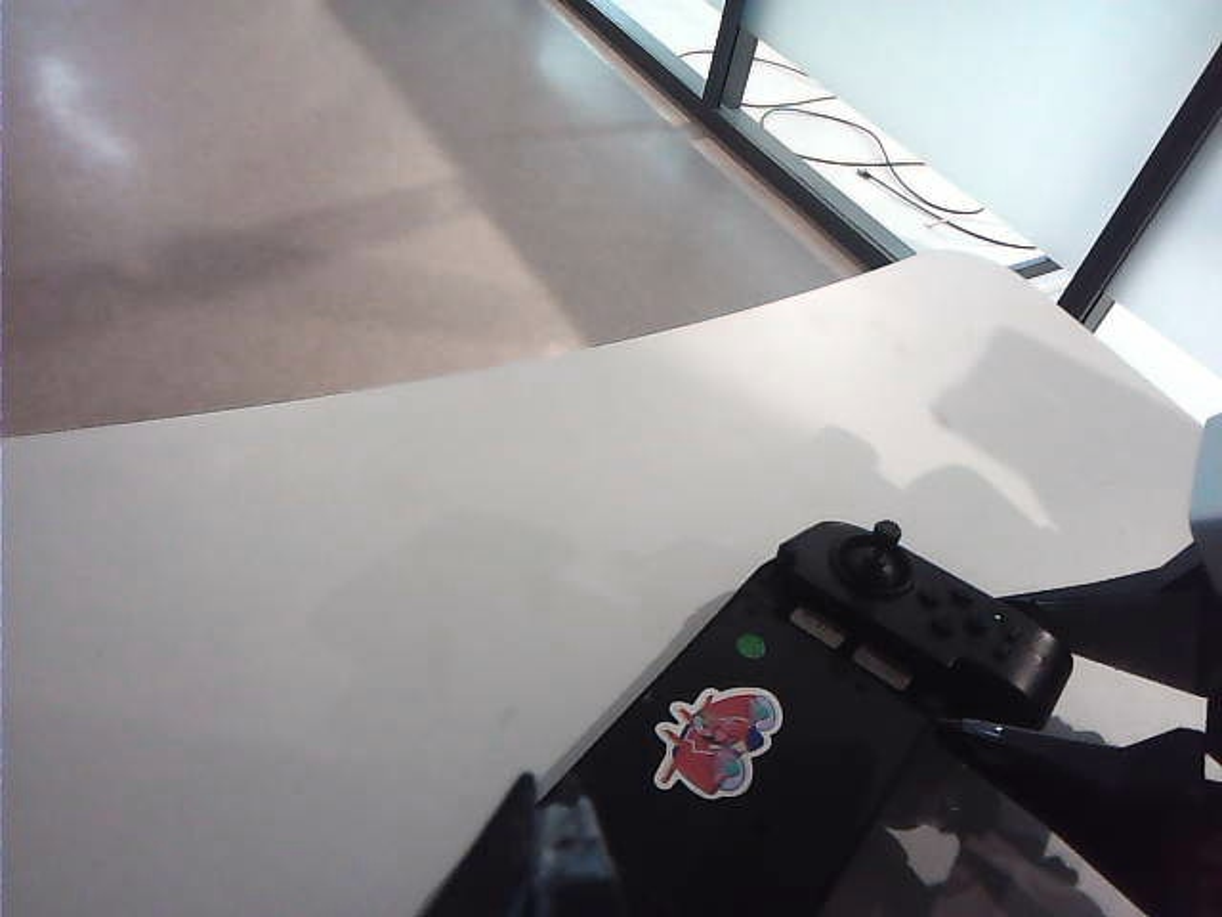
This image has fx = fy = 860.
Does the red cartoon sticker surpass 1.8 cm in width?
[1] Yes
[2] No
[1] Yes
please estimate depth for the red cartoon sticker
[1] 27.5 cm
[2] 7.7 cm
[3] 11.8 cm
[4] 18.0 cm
[1] 27.5 cm
